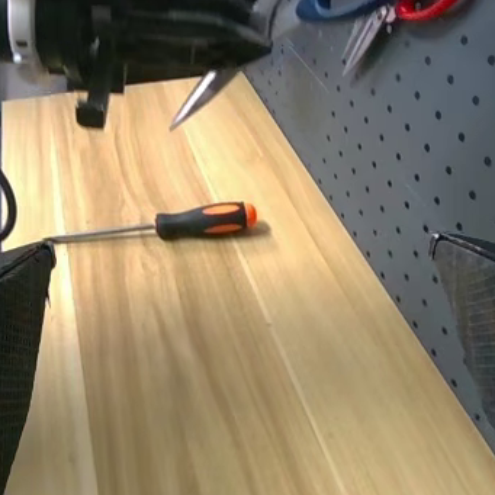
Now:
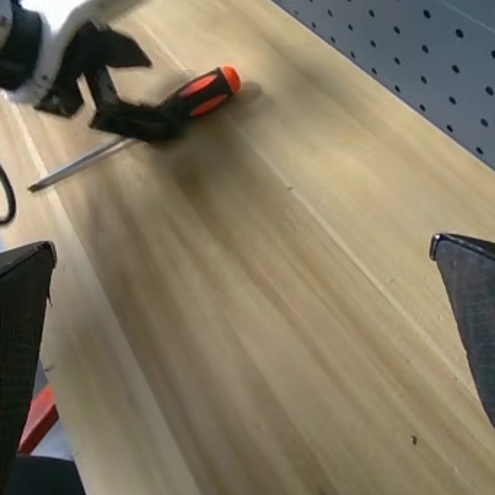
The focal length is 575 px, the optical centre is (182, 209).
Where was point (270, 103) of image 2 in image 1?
[275, 249]
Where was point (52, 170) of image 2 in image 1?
[69, 232]
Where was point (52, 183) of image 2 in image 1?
[66, 242]
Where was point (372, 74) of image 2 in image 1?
[365, 256]
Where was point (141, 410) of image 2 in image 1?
[78, 472]
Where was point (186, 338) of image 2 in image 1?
[139, 422]
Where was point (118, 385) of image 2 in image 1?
[65, 442]
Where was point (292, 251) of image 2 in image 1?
[254, 380]
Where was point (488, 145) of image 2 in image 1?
[442, 351]
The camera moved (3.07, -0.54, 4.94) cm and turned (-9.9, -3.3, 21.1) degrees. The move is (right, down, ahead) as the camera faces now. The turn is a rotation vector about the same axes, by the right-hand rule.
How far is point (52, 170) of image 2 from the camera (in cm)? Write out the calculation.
Same point in image 1: (69, 232)
Lens distortion: small
Without the rotation = (69, 232) rotated by (9.9, 3.3, -21.1) degrees = (100, 168)
Shift in x = 100 - 52 = 48 px
Pixels from centre = 100 - 182 = -82 px
Depth = (focal length * move right - pixels from centre * move ahead) / shift = (575 * 3.07 - (-82) * 4.94) / 48 = (1765.25 - (-405.08)) / 48 = 2170.33 / 48 = 45.2 cm
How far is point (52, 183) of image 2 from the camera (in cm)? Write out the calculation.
Same point in image 1: (66, 242)
Lens distortion: small
Without the rotation = (66, 242) rotated by (9.9, 3.3, -21.1) degrees = (101, 178)
Shift in x = 101 - 52 = 49 px
Pixels from centre = 101 - 182 = -81 px
Depth = (focal length * move right - pixels from centre * move ahead) / shift = (575 * 3.07 - (-81) * 4.94) / 49 = (1765.25 - (-400.14)) / 49 = 2165.39 / 49 = 44.2 cm
